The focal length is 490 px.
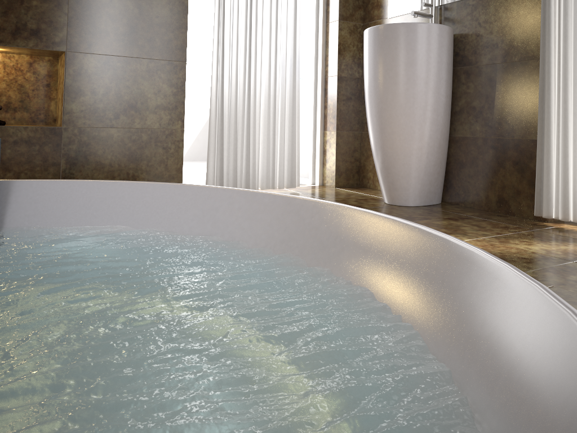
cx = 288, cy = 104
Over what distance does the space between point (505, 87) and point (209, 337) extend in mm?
1998

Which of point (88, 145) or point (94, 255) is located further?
point (88, 145)

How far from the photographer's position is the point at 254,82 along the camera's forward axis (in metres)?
2.75

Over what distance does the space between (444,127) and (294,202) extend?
4.58ft

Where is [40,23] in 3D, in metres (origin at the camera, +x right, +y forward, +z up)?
(-1.14, 2.25, 0.37)

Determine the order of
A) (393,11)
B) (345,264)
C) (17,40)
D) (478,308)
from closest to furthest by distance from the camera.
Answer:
(478,308) → (345,264) → (17,40) → (393,11)

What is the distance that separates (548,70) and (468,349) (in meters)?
1.75

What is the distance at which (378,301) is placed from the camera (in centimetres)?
89

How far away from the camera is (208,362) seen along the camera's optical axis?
0.64m

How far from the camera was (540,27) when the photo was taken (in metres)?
2.17

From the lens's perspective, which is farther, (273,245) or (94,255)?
(273,245)

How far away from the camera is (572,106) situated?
1.98 m

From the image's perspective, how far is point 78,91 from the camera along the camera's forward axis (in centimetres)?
232

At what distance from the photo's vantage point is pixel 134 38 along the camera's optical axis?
8.08 feet

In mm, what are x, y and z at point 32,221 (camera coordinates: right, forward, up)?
(-734, 1395, -336)

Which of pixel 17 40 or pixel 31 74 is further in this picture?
pixel 31 74

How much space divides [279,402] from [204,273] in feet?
1.55

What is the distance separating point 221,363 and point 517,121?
1.99m

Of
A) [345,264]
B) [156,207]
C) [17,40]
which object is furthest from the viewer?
[17,40]

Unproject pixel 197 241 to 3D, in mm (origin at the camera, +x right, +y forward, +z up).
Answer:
(-238, 1272, -358)

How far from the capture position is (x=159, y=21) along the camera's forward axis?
253 cm

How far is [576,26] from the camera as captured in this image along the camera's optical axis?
198 cm

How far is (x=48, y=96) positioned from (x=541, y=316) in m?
2.51
